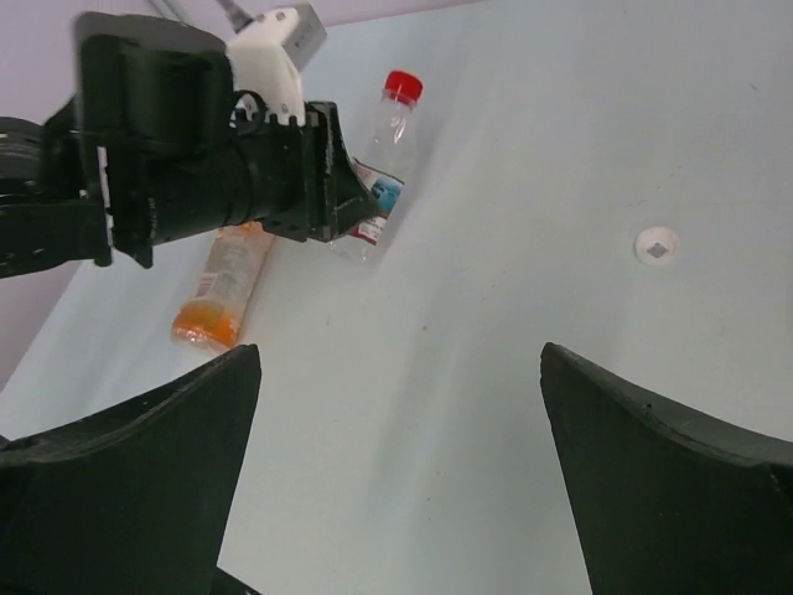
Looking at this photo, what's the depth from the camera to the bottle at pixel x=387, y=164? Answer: 47.9 cm
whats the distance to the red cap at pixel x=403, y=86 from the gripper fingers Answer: 35.1 cm
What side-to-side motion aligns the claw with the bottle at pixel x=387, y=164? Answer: left: 1.3 cm
